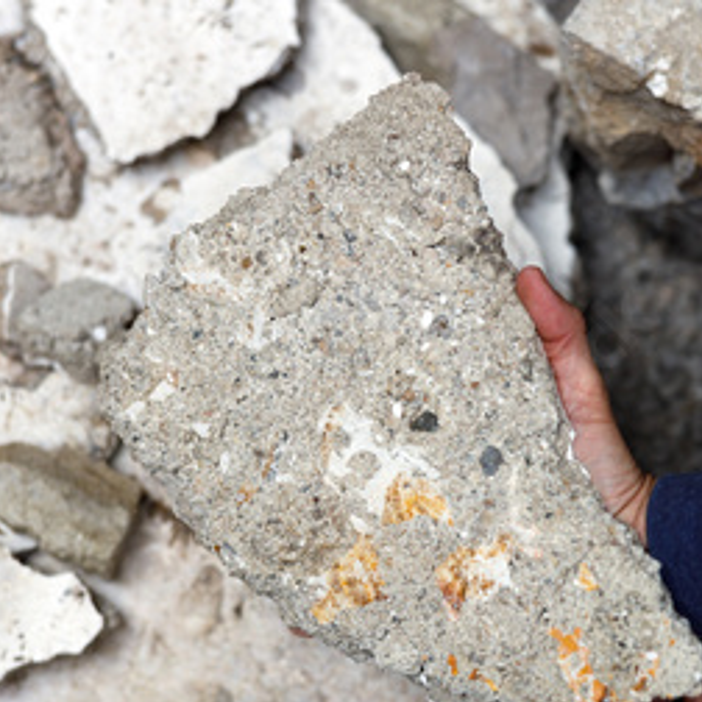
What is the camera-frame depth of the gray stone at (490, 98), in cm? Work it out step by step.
Edges: (442, 29), (552, 162)
True span across the view ≈ 8.0 cm
Apparent span = √((552 − 442)² + (162 − 29)²) = 173 px
Focal length ≈ 1680 px
Depth = focal length × true span / apparent span = 1680 × 8.0 / 173 = 77.7 cm
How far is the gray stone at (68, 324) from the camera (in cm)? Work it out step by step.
Edges: (97, 280), (45, 363)
True span across the view ≈ 4.2 cm
Apparent span = √((97 − 45)² + (363 − 280)²) = 98 px
Depth = focal length × true span / apparent span = 1680 × 4.2 / 98 = 72.0 cm
